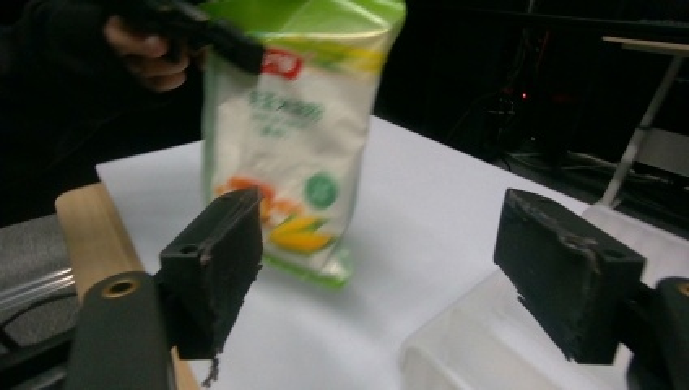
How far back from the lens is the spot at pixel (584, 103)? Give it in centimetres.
153

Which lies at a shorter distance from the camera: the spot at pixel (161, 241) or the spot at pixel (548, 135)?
spot at pixel (161, 241)

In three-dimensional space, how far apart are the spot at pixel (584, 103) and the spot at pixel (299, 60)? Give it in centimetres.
172

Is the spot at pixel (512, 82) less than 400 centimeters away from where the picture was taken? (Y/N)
Y

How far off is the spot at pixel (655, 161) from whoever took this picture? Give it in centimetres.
139

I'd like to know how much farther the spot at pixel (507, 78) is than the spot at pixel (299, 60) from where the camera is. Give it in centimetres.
165

